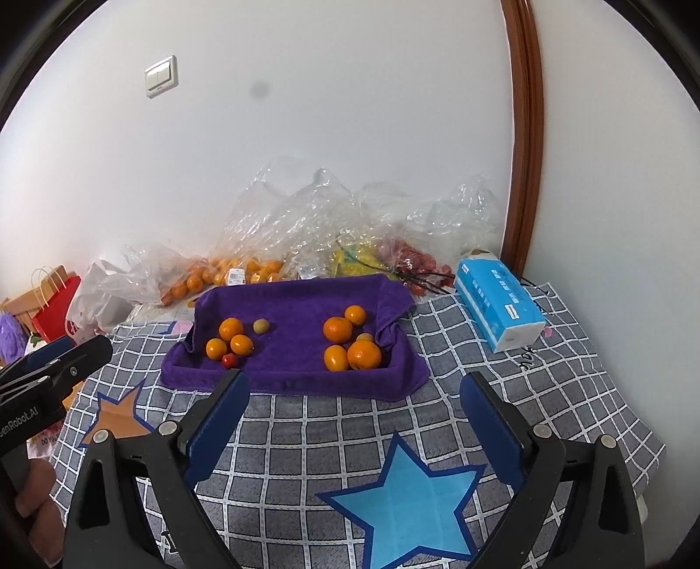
[INFO] lens-to-surface at (162, 111) distance: 14.7 in.
[INFO] lens-to-surface at (465, 365) distance: 12.9 in.
[INFO] lens-to-surface at (316, 523) distance: 7.5 in.
[INFO] lens-to-surface at (192, 284) distance: 20.7 in.
